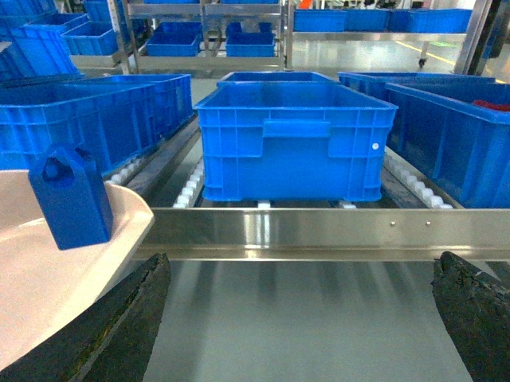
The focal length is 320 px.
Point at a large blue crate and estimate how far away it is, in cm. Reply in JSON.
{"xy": [280, 141], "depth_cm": 50.6}
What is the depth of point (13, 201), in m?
0.30
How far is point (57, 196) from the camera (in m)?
0.26
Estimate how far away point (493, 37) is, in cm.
107.3
